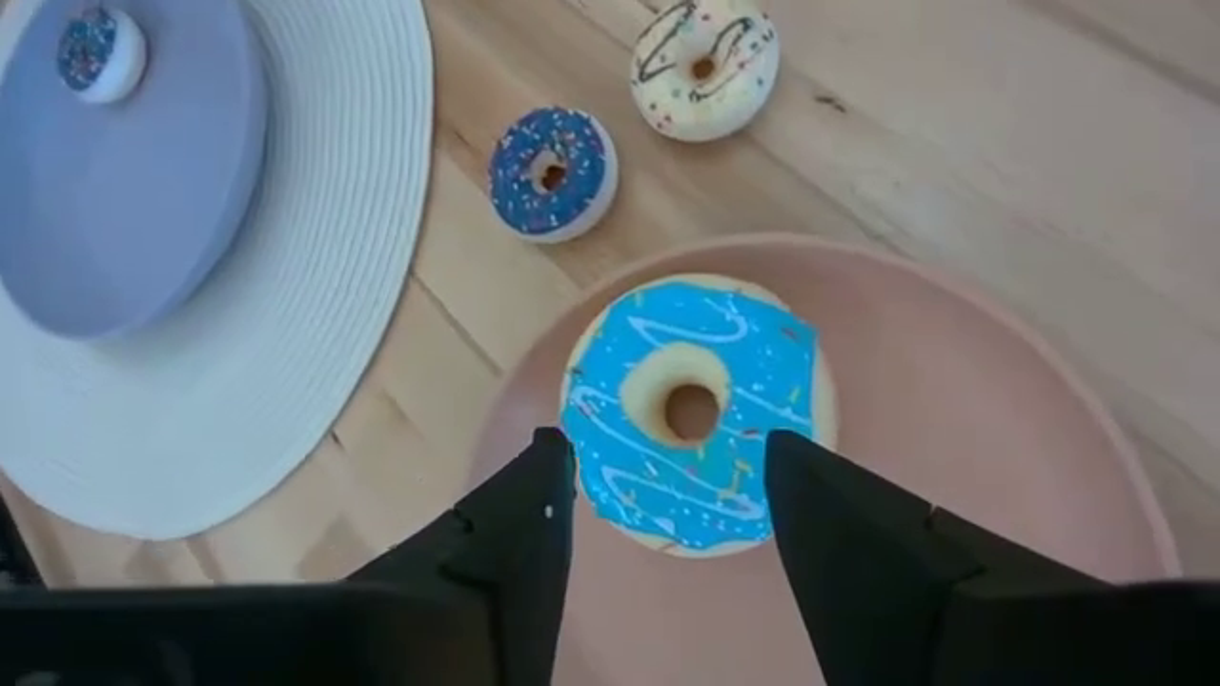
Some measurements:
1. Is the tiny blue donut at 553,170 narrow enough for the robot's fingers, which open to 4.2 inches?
yes
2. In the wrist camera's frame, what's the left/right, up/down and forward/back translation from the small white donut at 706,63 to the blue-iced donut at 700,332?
0.2 inches left, 3.4 inches down and 1.1 inches back
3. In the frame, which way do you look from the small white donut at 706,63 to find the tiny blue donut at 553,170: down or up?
down
